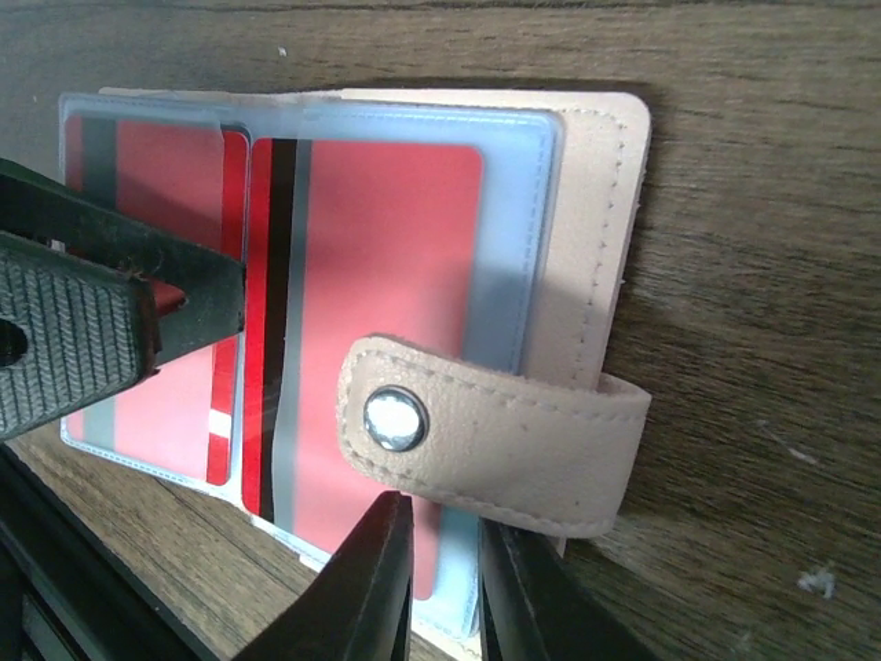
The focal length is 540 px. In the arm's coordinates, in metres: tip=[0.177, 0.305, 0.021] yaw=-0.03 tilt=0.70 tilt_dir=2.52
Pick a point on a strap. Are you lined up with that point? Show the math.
Strap: pixel (525, 453)
Where the gripper would land if lowered vertically: (451, 521)
Error right in the image ≈ 0.020 m
Error up in the image ≈ 0.020 m
Image right, in the arm's axes = (cos(yaw), sin(yaw)) = (cos(-0.03), sin(-0.03)) = (1.000, -0.030)
Image up, in the arm's axes = (-sin(yaw), cos(yaw)) = (0.030, 1.000)
Move = error right × image right + error up × image up = 0.020 × (1.000, -0.030) + 0.020 × (0.030, 1.000) = (0.021, 0.019) m
Target = tip + move = (0.177, 0.305) + (0.021, 0.019) = (0.198, 0.324) m
Length of the move = √(0.021² + 0.019²) = 0.028 m
Lined up (within 0.02 m)? 0.028 ≥ 0.02, so no
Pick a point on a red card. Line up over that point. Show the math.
Red card: pixel (167, 175)
Where the gripper would land if lowered vertically: (451, 521)
Error right in the image ≈ -0.073 m
Error up in the image ≈ 0.069 m
Image right, in the arm's axes = (cos(yaw), sin(yaw)) = (cos(-0.03), sin(-0.03)) = (1.000, -0.030)
Image up, in the arm's axes = (-sin(yaw), cos(yaw)) = (0.030, 1.000)
Move = error right × image right + error up × image up = -0.073 × (1.000, -0.030) + 0.069 × (0.030, 1.000) = (-0.071, 0.071) m
Target = tip + move = (0.177, 0.305) + (-0.071, 0.071) = (0.106, 0.376) m
Length of the move = √((-0.071)² + 0.071²) = 0.100 m
Lined up before the move (within 0.02 m)? 0.100 ≥ 0.02, so no
